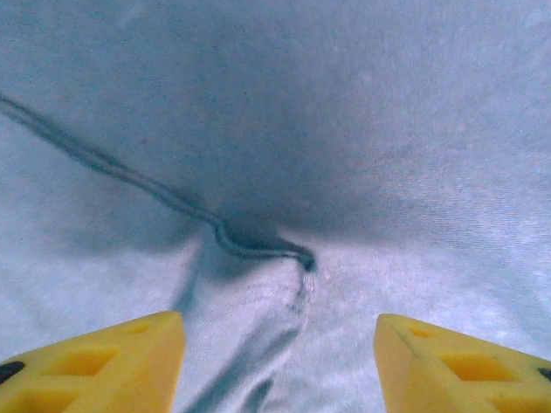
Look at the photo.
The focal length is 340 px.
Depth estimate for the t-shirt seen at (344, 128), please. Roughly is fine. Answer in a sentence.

I'd estimate 12 cm.

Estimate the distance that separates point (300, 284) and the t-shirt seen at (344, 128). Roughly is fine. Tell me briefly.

About 6 cm.

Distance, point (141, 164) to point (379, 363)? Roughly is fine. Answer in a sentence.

The distance is about 10 cm.

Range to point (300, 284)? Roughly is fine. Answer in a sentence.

Its depth is about 13 cm.

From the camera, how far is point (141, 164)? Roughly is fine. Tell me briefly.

Approximately 12 cm.

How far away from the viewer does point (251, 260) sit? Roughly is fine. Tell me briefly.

Close to 13 cm.

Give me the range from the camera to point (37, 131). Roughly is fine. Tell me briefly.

12 cm or so.

